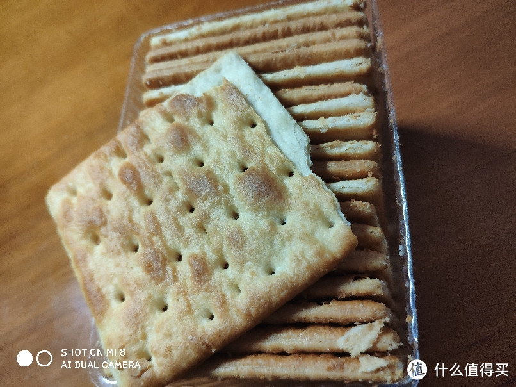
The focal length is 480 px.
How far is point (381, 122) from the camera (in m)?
0.138
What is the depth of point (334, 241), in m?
0.120
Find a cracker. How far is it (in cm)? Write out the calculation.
Pixel: (281, 93)
Edge pixels: (143, 97), (365, 91)
Apparent size = sqrt((365 - 143)**2 + (97 - 91)**2) = 222 px
True size ~ 6.5 cm
Depth = focal length * true size / apparent size = 480 * 6.5 / 222 = 14.1 cm
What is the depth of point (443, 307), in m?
0.137
